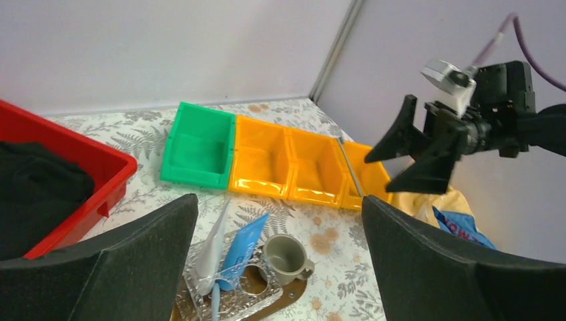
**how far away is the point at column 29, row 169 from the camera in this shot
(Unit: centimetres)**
37 cm

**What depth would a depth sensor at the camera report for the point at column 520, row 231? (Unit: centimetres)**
68 cm

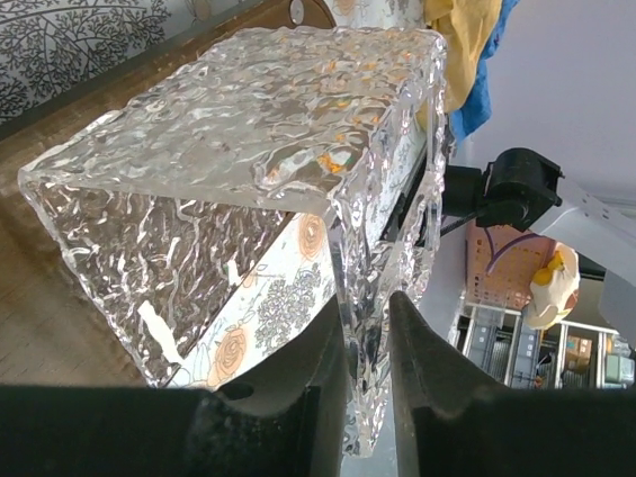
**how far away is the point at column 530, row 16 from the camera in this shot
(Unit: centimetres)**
69 cm

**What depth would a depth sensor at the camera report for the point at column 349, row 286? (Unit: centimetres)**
10 cm

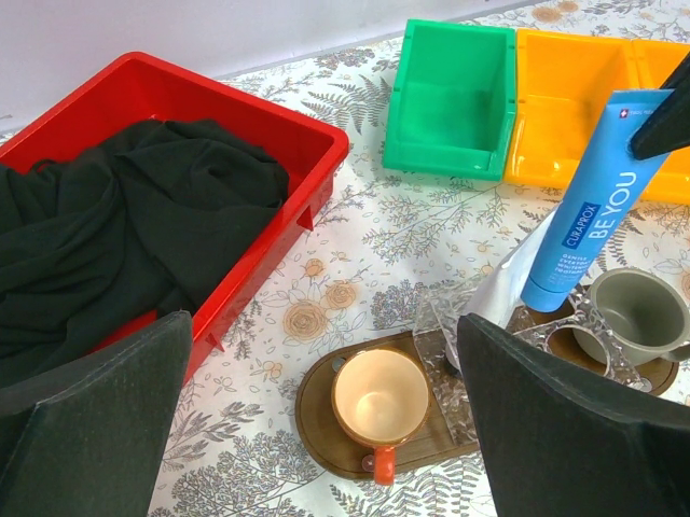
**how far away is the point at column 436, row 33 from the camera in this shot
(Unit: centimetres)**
53 cm

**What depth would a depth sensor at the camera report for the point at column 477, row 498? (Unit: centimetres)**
34 cm

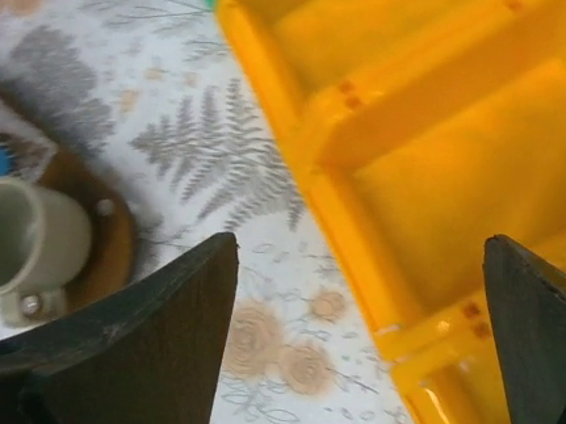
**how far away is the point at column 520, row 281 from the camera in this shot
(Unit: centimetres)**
11 cm

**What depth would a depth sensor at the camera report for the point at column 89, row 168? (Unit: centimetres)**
39 cm

